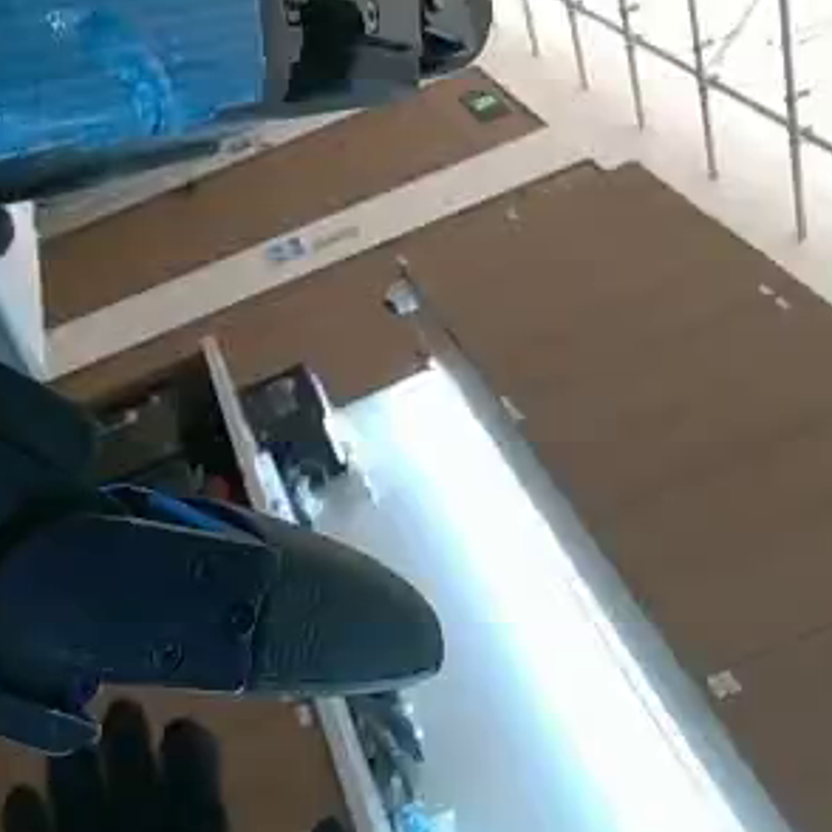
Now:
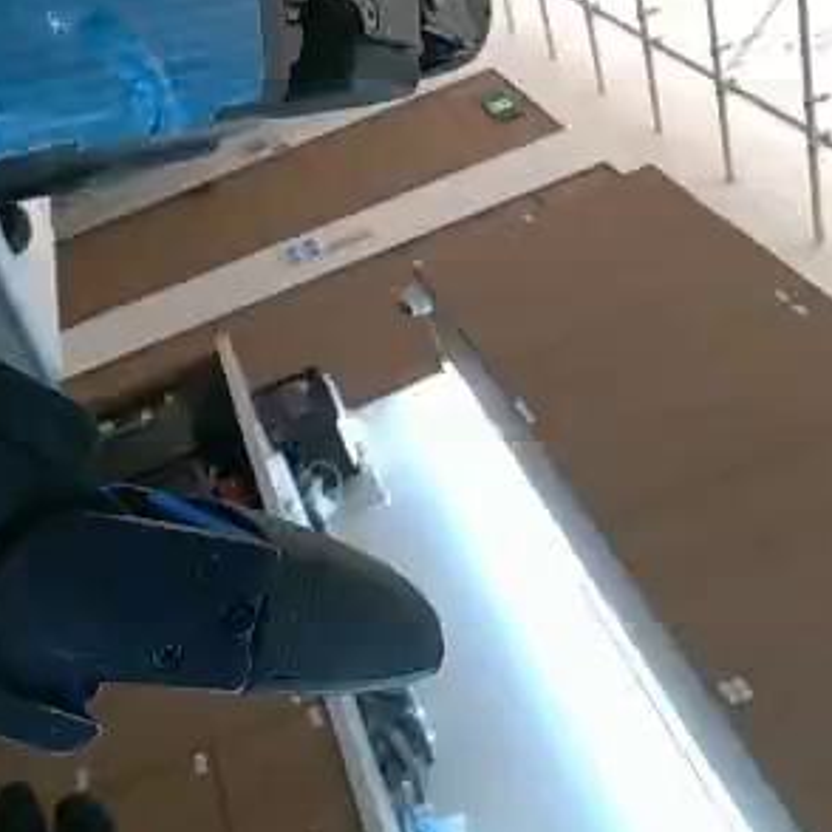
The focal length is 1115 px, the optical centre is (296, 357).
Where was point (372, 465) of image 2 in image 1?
[358, 463]
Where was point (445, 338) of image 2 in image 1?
[431, 336]
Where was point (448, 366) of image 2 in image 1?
[434, 364]
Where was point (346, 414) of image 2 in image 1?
[332, 412]
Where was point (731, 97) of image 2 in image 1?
[713, 93]
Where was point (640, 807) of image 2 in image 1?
[630, 803]
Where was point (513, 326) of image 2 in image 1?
[499, 324]
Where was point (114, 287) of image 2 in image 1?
[99, 287]
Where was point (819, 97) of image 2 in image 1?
[800, 92]
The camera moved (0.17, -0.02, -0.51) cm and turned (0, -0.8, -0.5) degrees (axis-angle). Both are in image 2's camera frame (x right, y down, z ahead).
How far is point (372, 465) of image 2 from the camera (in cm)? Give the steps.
Match in image 1: (358, 463)
Lens distortion: small
With the camera's turn undone = (358, 463) rotated by (0, 0.8, 0.5) degrees = (373, 464)
Disparity in x = 373 - 372 = 1 px, too small to triangulate
Depth by eye: about 305.6 cm
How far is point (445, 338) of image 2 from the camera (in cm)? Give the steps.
Match in image 1: (431, 336)
Lens distortion: small
With the camera's turn undone = (431, 336) rotated by (0, 0.8, 0.5) degrees = (447, 337)
Disparity in x = 447 - 445 = 2 px, too small to triangulate
Depth by eye: about 323.6 cm
